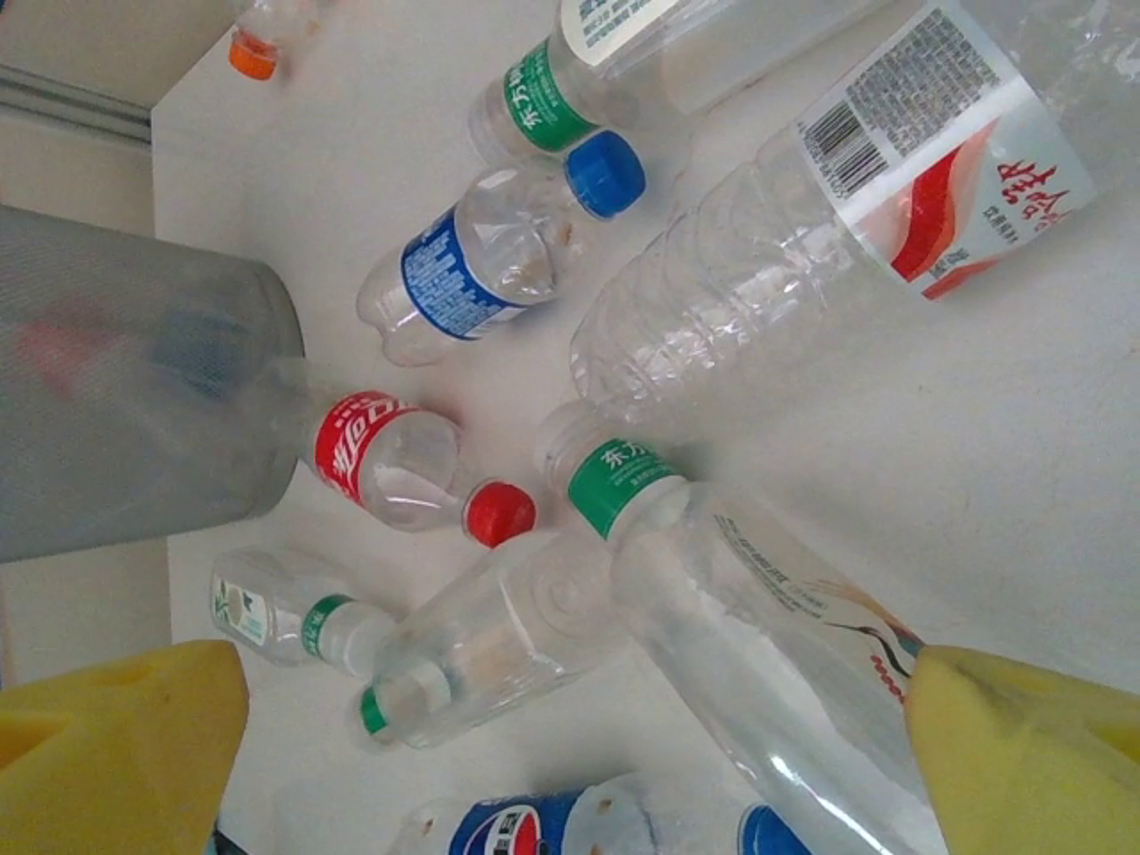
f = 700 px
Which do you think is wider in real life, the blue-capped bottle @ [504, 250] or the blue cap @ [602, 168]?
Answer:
The blue-capped bottle
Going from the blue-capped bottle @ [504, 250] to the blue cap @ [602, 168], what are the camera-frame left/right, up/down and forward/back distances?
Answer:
Right by 4.0 centimetres, up by 2.6 centimetres, back by 2.2 centimetres
